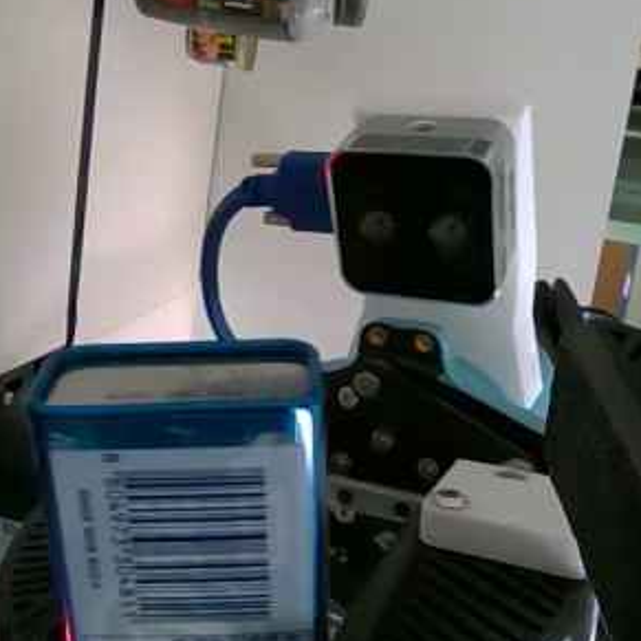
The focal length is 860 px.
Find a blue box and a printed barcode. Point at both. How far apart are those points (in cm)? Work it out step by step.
Blue box: at (179, 452), depth ~ 10.8 cm
Printed barcode: at (199, 536), depth ~ 11.3 cm
Difference across the image ~ 1.2 cm
Depth difference = 11.3 - 10.8 = 0.5 cm
Distance = sqrt(difference across the image**2 + depth difference**2) = sqrt(1.2**2 + 0.5**2) = 1.3 cm
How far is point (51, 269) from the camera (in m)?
0.558
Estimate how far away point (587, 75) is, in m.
0.783
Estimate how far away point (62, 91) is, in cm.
53.1
